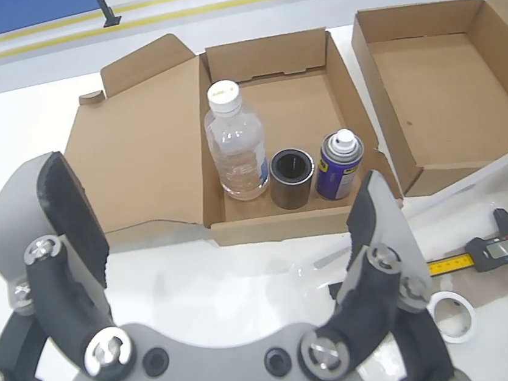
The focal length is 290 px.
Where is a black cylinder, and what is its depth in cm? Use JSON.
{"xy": [292, 179], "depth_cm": 33.1}
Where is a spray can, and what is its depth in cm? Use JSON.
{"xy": [340, 167], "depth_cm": 30.9}
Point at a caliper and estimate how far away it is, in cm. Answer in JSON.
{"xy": [496, 248], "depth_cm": 29.8}
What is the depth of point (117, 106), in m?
0.530
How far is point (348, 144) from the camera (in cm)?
29.8
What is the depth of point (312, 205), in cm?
38.0
